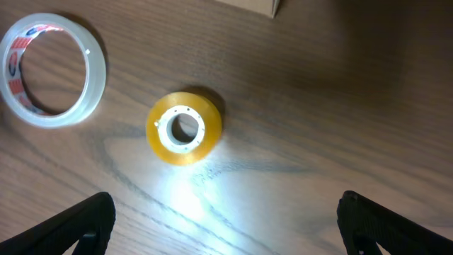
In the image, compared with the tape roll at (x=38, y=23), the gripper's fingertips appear lower.
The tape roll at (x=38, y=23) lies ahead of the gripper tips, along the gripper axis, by 0.129m.
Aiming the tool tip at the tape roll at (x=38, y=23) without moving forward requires 0.151m to the left and 0.070m up.
